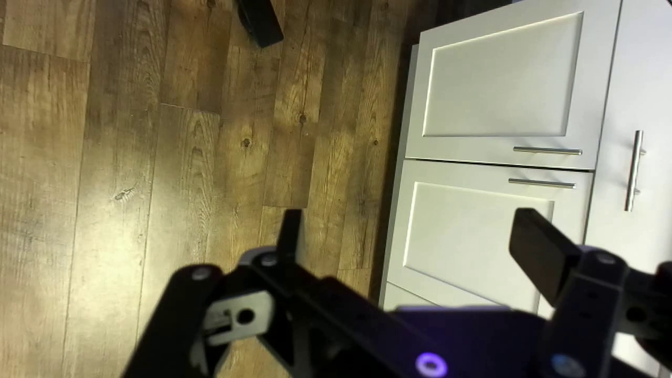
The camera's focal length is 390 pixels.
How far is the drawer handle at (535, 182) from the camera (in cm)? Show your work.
Physical size: about 15.4 cm
Endpoints: (508, 180), (575, 186)
Size in the image = sqrt((575 - 508)^2 + (186 - 180)^2) = 67 px
Depth = focal length * physical size / size in the image = 390 * 15.4 / 67 = 89.6 cm
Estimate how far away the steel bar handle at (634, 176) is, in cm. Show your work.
Physical size: about 15.5 cm
Endpoints: (629, 211), (642, 130)
Size in the image = sqrt((642 - 629)^2 + (211 - 130)^2) = 82 px
Depth = focal length * physical size / size in the image = 390 * 15.5 / 82 = 73.7 cm
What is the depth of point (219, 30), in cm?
103.2
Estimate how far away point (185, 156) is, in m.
1.025
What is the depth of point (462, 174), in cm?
111.5
